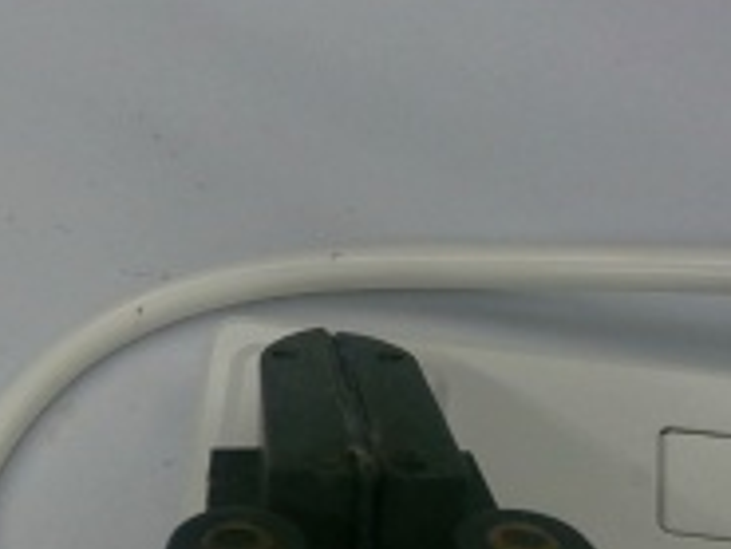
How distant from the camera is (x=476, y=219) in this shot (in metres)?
0.15

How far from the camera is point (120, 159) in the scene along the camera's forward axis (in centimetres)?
15.6

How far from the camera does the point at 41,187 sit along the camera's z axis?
0.502 ft

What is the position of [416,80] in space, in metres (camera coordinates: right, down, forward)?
(0.009, -0.035, 0.165)

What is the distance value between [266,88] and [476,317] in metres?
0.06

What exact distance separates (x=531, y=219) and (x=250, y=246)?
0.161 ft

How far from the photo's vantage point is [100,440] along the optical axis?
136 mm

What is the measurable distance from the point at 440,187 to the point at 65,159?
0.07m

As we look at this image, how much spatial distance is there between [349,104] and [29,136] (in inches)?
2.35

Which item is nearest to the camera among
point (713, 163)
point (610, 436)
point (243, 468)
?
point (243, 468)

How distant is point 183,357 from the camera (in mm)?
142

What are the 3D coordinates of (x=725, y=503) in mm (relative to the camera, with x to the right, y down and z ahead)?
(46, 30, 116)

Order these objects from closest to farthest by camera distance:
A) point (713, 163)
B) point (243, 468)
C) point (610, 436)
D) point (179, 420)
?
1. point (243, 468)
2. point (610, 436)
3. point (179, 420)
4. point (713, 163)

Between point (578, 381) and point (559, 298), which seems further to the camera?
point (559, 298)

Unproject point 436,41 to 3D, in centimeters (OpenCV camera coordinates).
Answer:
(1.3, -4.3, 16.8)

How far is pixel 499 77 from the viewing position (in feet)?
0.55

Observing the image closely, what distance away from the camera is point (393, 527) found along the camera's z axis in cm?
7.3

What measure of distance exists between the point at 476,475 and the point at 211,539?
26 millimetres

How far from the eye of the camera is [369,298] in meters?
0.15

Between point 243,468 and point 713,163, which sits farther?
point 713,163

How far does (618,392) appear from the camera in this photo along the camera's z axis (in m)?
0.12

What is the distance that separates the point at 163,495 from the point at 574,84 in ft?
0.34

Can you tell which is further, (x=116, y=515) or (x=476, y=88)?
(x=476, y=88)
